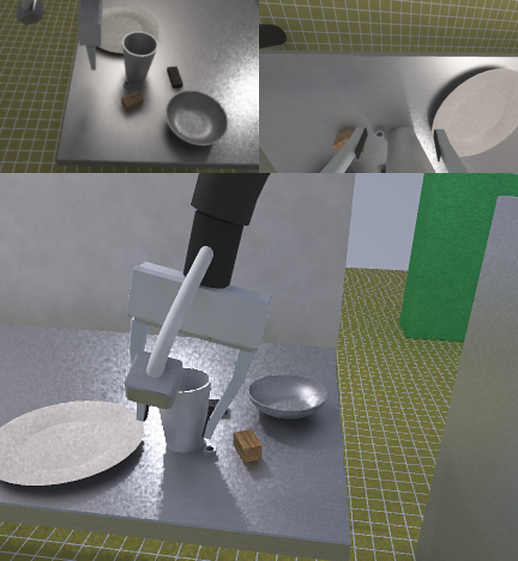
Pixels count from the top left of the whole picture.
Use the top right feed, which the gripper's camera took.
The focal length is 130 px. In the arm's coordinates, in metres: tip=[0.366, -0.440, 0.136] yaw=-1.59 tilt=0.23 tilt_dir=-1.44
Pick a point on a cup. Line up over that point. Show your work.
Cup: pixel (408, 161)
Spot straight below the gripper: (392, 93)
Error right in the image ~ 0.011 m
Error up in the image ~ -0.065 m
Image right, in the arm's axes = (cos(yaw), sin(yaw)) = (cos(-1.59), sin(-1.59)) = (-0.019, -1.000)
Image up, in the arm's axes = (-sin(yaw), cos(yaw)) = (1.000, -0.019)
Move = error right * image right + error up * image up = 0.011 * (-0.019, -1.000) + (-0.065) * (1.000, -0.019) = (-0.065, -0.010) m
Goal = tip + move = (0.366, -0.440) + (-0.065, -0.010) = (0.301, -0.450) m
Distance to move = sqrt((-0.065)**2 + (-0.010)**2) = 0.066 m
Lined up to begin with (within 0.02 m)? 0.066 >= 0.02, so no
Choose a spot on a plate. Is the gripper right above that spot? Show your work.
Plate: pixel (483, 110)
Spot straight below the gripper: (392, 93)
Error right in the image ~ 0.184 m
Error up in the image ~ -0.056 m
Image right, in the arm's axes = (cos(yaw), sin(yaw)) = (cos(-1.59), sin(-1.59)) = (-0.019, -1.000)
Image up, in the arm's axes = (-sin(yaw), cos(yaw)) = (1.000, -0.019)
Move = error right * image right + error up * image up = 0.184 * (-0.019, -1.000) + (-0.056) * (1.000, -0.019) = (-0.059, -0.183) m
Goal = tip + move = (0.366, -0.440) + (-0.059, -0.183) = (0.307, -0.623) m
Distance to move = sqrt((-0.059)**2 + (-0.183)**2) = 0.192 m
Lined up (within 0.02 m)? 0.192 >= 0.02, so no
